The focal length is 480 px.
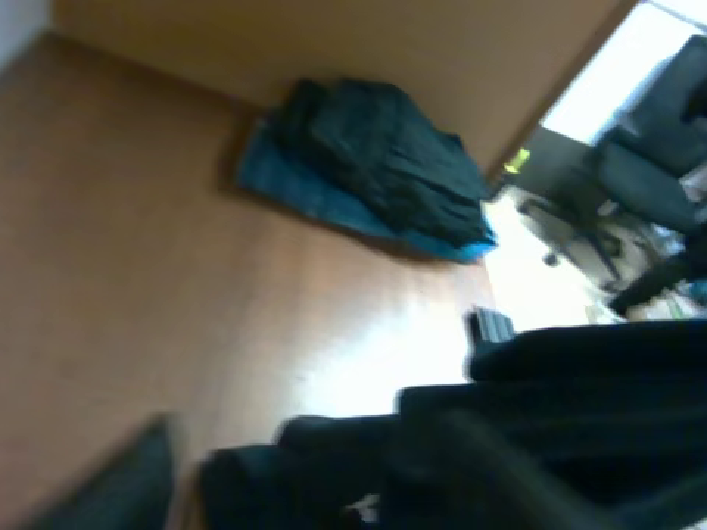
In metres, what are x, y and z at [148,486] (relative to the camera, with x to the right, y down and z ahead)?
(-0.035, 0.038, 0.078)

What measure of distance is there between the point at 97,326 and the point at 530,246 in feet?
7.47

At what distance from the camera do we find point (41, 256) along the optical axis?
48.3 cm

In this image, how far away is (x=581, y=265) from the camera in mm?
2509

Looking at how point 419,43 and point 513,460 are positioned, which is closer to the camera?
point 513,460

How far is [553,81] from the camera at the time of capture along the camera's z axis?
2.685 ft

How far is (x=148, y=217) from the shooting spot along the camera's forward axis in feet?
1.89

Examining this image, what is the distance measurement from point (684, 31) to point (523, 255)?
1.12 m

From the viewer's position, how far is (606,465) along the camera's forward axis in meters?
0.17

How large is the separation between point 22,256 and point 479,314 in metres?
0.58

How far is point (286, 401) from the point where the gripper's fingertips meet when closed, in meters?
0.42

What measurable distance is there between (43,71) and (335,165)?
0.46 m

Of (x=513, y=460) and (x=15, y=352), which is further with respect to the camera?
(x=15, y=352)

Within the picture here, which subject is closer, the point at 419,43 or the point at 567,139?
the point at 419,43

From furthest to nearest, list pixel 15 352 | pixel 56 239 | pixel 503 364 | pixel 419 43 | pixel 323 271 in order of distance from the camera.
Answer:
pixel 419 43 → pixel 323 271 → pixel 56 239 → pixel 15 352 → pixel 503 364

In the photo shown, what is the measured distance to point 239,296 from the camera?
0.56m

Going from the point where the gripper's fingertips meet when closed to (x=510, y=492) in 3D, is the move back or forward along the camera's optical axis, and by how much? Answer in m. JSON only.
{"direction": "back", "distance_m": 0.027}

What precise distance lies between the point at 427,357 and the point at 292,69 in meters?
0.52

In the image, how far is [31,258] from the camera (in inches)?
18.78

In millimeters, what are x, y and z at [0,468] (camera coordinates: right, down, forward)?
(-281, 163, 354)

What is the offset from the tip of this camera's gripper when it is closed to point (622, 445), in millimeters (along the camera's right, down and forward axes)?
(100, 28, 75)

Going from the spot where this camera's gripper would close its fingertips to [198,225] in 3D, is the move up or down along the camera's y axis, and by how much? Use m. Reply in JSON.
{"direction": "up", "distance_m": 0.084}

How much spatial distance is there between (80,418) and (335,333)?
0.951ft

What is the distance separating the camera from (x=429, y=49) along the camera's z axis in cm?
77.5

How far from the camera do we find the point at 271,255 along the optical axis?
0.62m

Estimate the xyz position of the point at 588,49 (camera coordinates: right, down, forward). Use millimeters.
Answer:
(370, -342, 787)

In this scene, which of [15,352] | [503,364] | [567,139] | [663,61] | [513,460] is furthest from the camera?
[567,139]
